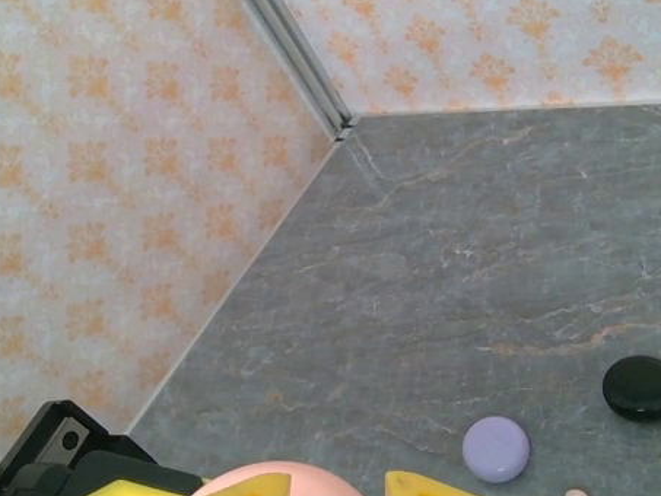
[INFO] distance the surface at 505,184 to the black disc seen at 641,387 (mm): 285
[INFO] Euclidean distance the surface at 413,60 to the surface at 302,345 (mm): 406
[INFO] sensor-to-surface at 477,95 distance (mm): 744
